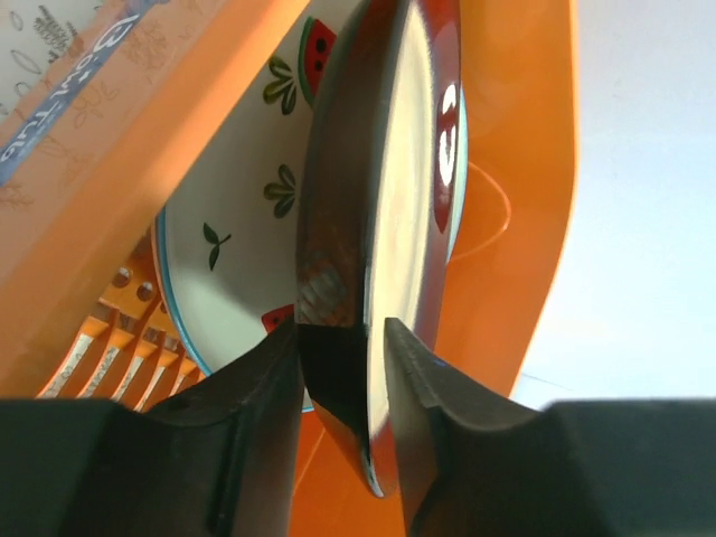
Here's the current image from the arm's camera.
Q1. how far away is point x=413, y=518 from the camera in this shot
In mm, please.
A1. 83 millimetres

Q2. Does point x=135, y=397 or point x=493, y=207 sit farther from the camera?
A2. point x=493, y=207

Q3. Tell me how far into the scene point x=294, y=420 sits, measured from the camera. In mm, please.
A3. 115 millimetres

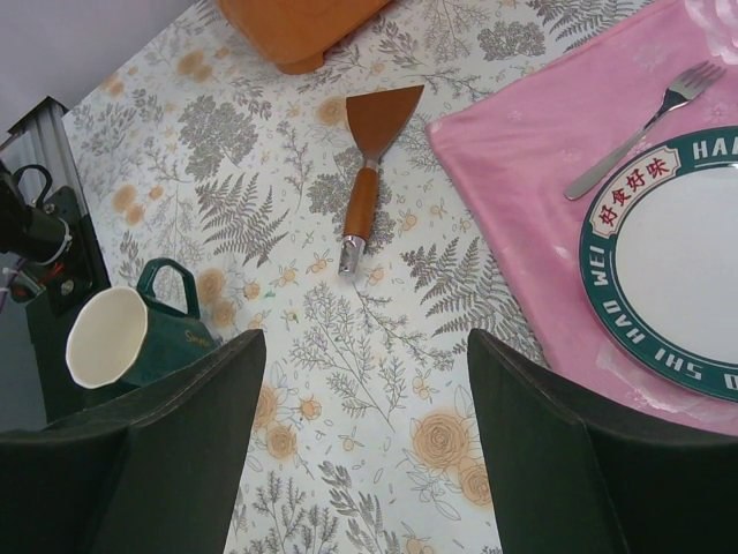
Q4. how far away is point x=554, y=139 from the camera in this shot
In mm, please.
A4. 394 millimetres

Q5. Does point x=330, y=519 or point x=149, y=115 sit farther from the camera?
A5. point x=149, y=115

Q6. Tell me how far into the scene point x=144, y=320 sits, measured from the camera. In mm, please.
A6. 351 millimetres

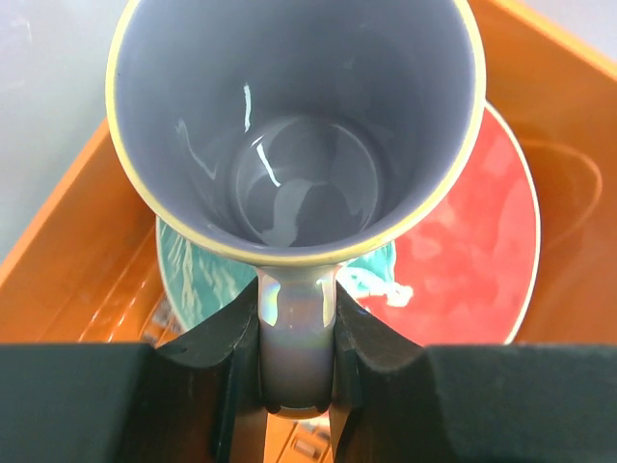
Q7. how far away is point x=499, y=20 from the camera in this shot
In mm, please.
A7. 201 millimetres

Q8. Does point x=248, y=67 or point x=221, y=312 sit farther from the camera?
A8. point x=248, y=67

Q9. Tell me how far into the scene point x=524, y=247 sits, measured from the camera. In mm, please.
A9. 213 millimetres

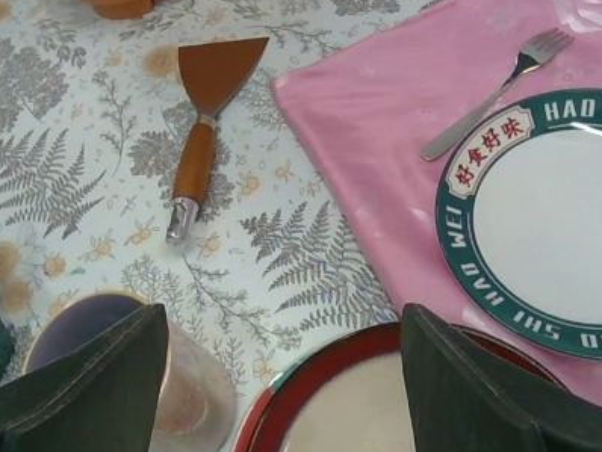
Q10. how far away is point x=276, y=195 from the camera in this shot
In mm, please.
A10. 470 millimetres

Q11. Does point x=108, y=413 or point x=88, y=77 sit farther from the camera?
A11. point x=88, y=77

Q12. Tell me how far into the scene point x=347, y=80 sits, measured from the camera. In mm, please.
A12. 496 millimetres

